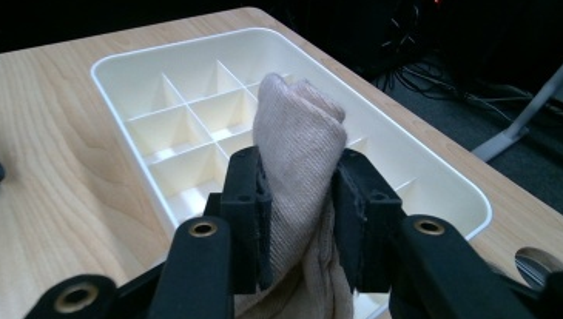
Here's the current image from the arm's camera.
Which would the camera see as farther away: the tray at (125, 65) or the surface at (281, 275)?

the tray at (125, 65)

Is the surface at (554, 225) farther from the camera than the surface at (531, 190), or is it the other way around?

the surface at (531, 190)

How far away from the viewer does the surface at (414, 57) sit? Roughly is fine. Spell it out.

one hundred eighty-seven centimetres

